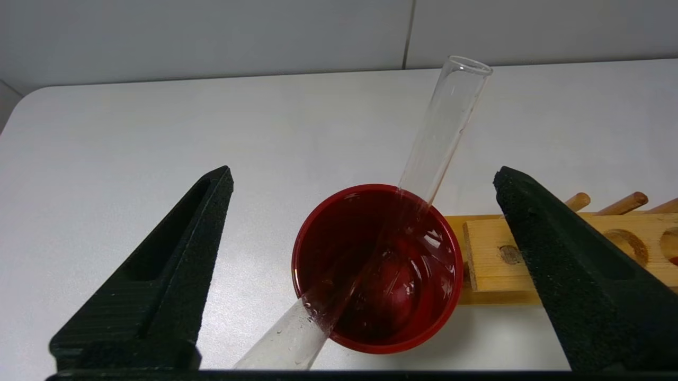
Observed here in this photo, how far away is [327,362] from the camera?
23.0cm

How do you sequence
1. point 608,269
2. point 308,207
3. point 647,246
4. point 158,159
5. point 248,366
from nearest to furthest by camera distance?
point 608,269, point 647,246, point 248,366, point 308,207, point 158,159

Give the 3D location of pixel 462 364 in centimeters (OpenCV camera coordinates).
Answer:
(8.4, 11.7, 22.4)

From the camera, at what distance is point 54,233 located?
0.935ft

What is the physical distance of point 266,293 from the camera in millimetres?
253

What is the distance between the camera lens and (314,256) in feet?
0.636

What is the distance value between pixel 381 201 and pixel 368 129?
126 mm

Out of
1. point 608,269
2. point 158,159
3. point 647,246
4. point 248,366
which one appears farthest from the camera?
point 158,159

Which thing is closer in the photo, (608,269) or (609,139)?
(608,269)

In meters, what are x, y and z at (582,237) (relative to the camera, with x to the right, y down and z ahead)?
(0.061, 0.012, 0.083)

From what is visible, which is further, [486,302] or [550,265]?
[486,302]

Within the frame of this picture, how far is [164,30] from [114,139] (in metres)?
0.113

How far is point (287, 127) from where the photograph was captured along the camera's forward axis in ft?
1.027

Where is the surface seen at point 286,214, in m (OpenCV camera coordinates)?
(-0.040, 0.021, 0.278)

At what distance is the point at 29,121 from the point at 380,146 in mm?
349

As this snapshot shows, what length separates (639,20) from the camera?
286 millimetres

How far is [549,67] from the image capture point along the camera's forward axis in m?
0.323

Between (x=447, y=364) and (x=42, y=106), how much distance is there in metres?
0.441

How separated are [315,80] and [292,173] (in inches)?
4.08

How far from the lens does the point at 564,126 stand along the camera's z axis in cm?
29.5

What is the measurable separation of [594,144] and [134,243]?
39.1 centimetres

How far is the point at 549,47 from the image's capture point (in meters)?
0.311
